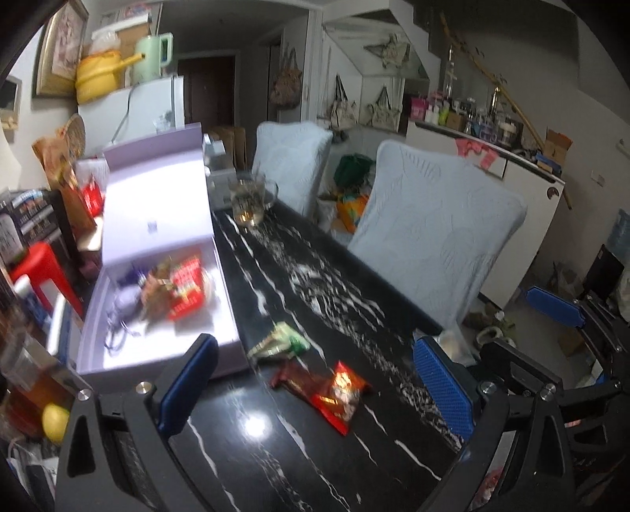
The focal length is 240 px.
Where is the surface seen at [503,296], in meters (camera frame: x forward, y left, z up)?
(1.247, -1.276, -0.200)

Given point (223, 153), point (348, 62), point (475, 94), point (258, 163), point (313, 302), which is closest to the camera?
point (313, 302)

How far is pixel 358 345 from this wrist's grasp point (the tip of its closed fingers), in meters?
0.195

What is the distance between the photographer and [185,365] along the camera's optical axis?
76 mm

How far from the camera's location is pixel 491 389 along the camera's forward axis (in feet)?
0.194

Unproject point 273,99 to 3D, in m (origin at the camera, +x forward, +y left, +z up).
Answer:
(1.925, 0.388, 1.631)

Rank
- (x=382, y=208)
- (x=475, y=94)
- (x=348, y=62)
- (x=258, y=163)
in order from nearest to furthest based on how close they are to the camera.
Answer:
(x=382, y=208) < (x=258, y=163) < (x=475, y=94) < (x=348, y=62)

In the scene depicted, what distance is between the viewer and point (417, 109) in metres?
1.344

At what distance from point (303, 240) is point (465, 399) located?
0.456 meters

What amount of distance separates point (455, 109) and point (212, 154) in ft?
5.615

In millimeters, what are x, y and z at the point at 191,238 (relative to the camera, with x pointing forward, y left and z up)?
(368, 206, 47)

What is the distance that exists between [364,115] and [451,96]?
932mm

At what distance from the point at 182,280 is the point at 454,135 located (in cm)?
165.0

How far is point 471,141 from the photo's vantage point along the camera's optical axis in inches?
42.13

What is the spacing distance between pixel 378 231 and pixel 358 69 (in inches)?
80.59

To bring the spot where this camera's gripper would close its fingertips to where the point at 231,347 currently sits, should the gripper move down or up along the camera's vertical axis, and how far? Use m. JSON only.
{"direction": "down", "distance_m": 0.051}

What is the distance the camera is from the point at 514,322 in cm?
122.9

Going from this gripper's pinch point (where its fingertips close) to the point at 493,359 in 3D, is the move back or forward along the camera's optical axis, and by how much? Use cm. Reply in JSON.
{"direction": "back", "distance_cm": 3.8}

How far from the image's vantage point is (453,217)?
514 millimetres

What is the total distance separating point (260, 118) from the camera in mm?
2782

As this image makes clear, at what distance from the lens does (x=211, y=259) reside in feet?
1.313

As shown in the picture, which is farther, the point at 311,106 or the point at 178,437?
the point at 311,106

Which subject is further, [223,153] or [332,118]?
[332,118]

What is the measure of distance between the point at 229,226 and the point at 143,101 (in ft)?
2.587

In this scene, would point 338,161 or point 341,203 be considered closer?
point 341,203

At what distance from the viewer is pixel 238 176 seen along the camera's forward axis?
0.496m

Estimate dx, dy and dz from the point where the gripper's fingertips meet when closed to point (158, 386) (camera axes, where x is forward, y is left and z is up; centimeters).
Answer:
(-6.8, 5.3, -0.7)
